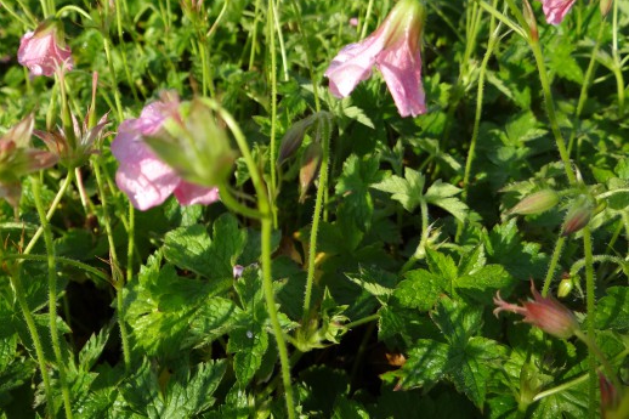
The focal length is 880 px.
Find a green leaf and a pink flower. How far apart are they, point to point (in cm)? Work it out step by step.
Green leaf: at (205, 248), depth ≈ 26.5 cm
Pink flower: at (386, 58), depth ≈ 20.6 cm
Difference in the image plane ≈ 6.9 cm
Depth difference = 26.5 − 20.6 = 5.9 cm
Total distance = √(difference in the image plane² + depth difference²) = √(6.9² + 5.9²) = 9.1 cm
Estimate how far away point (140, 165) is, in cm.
19.1
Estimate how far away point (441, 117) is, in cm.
33.6
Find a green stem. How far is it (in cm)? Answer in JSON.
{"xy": [317, 216], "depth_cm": 23.7}
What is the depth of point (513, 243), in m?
0.26
